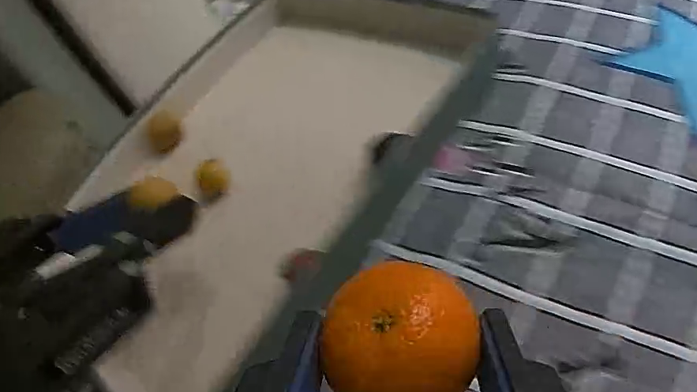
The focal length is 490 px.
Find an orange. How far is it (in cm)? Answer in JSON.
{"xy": [399, 327], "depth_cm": 9.9}
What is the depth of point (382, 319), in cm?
10.0
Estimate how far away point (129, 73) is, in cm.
88.6
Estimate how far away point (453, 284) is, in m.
0.111
